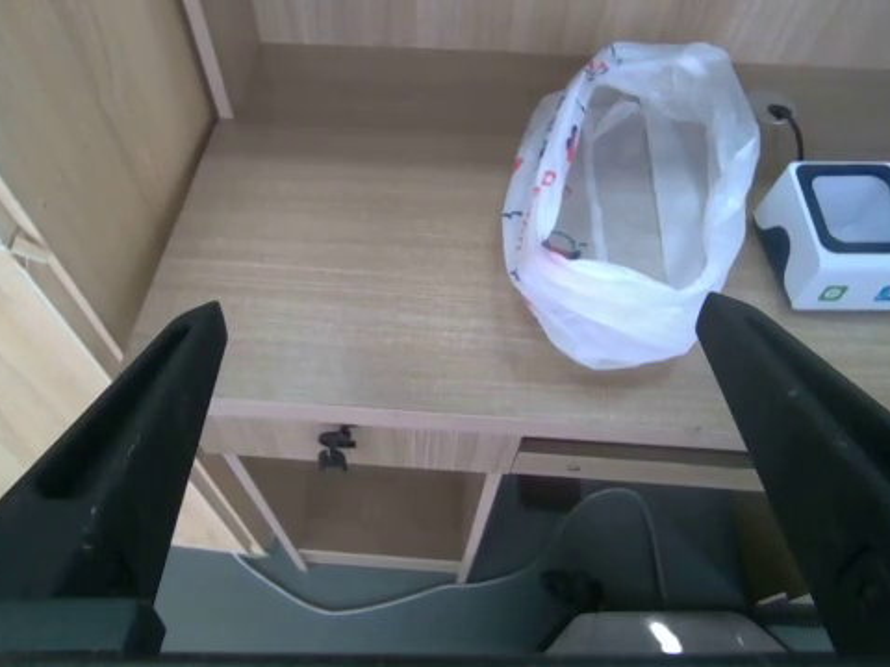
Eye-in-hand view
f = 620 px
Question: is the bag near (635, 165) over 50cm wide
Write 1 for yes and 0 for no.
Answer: 0

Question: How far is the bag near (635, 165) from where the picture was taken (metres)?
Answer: The bag near (635, 165) sits about 0.601m away.

